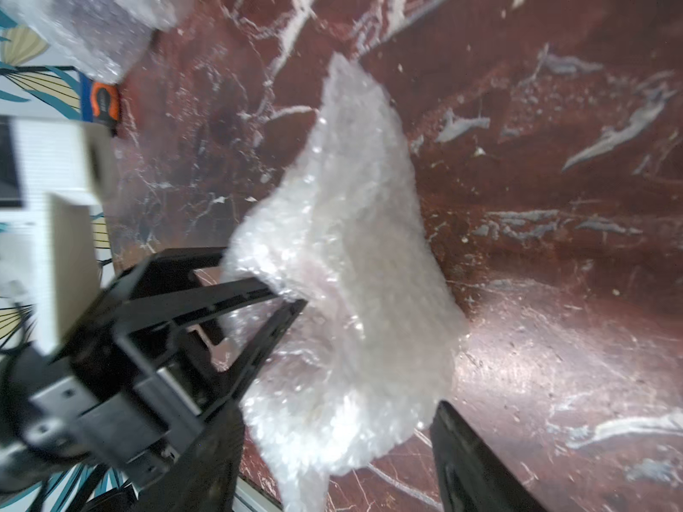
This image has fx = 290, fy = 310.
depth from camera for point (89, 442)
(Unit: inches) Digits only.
4.2
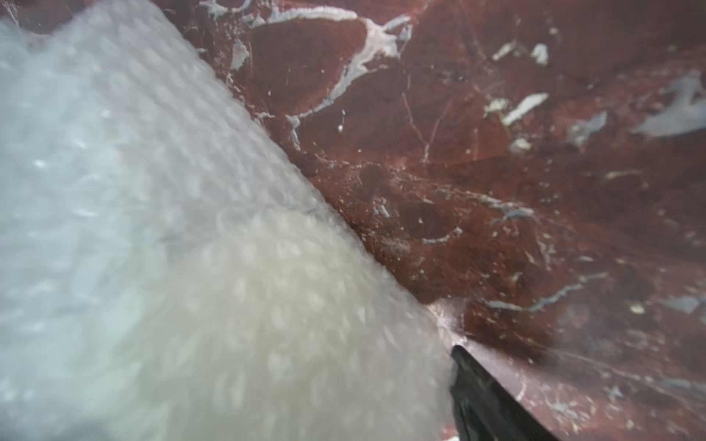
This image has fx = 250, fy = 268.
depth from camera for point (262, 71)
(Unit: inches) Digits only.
4.7
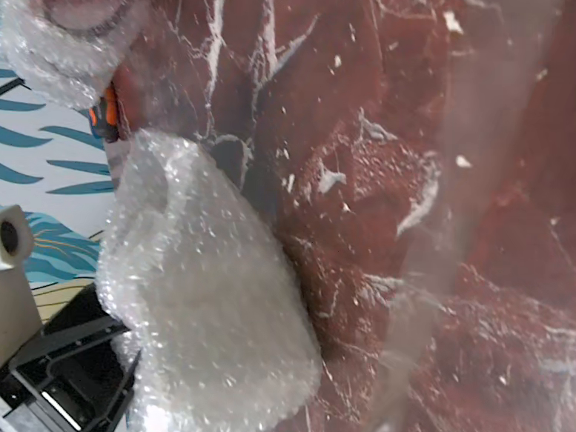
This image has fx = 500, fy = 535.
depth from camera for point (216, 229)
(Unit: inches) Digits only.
10.1
